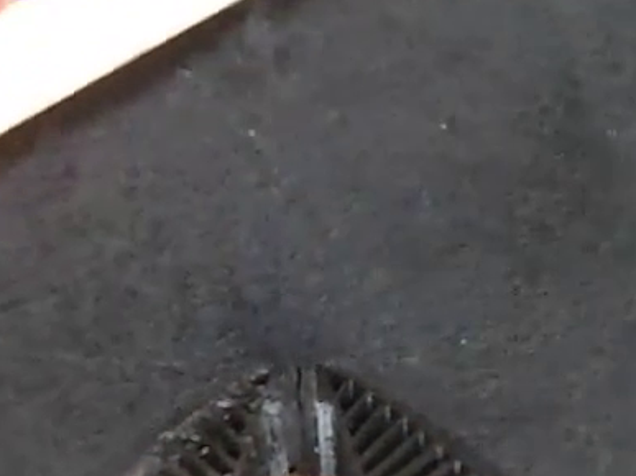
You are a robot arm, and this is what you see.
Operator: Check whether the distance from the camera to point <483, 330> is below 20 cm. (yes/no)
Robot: yes
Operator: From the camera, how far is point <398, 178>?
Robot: approx. 10.8 cm
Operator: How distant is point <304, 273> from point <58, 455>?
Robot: approx. 4.4 cm
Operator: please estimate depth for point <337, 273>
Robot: approx. 11.0 cm
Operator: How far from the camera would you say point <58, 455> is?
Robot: approx. 11.0 cm
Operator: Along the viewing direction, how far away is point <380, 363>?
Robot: approx. 11.8 cm
